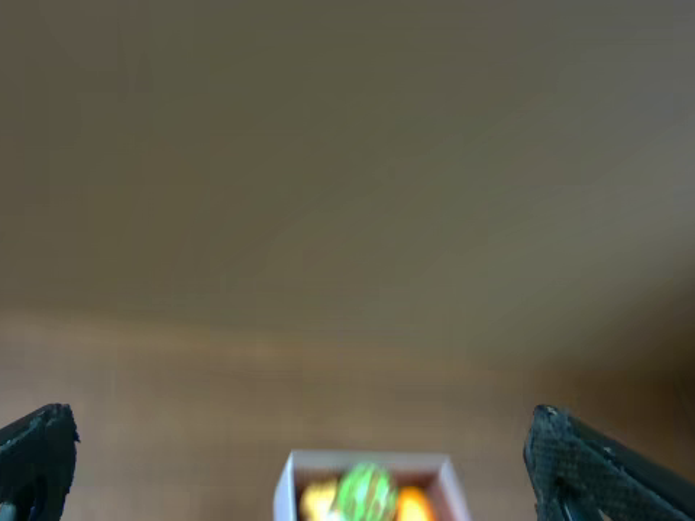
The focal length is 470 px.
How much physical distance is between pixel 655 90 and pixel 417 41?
0.992 feet

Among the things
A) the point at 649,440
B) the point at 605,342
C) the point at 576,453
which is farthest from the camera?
the point at 605,342

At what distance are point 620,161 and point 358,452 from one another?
1.702ft

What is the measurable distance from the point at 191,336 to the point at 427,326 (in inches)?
15.15

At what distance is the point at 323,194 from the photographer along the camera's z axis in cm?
61.1

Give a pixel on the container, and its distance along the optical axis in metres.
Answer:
(291,489), 0.483 metres

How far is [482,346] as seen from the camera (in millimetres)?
852

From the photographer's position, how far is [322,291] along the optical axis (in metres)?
0.717

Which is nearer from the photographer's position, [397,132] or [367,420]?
[397,132]

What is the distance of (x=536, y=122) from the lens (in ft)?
1.944

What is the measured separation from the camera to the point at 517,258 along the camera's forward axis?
73.1cm

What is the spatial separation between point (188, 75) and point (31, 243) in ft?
1.060

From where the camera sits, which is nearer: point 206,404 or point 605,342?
point 206,404

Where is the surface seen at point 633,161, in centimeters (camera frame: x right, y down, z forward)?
(37.3, -13.0, 65.1)

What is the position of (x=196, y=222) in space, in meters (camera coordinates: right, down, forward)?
(-0.201, -0.051, 0.608)

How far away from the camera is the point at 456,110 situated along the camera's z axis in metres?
0.566

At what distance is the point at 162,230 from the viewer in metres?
0.608

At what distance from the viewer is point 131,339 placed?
2.214 feet
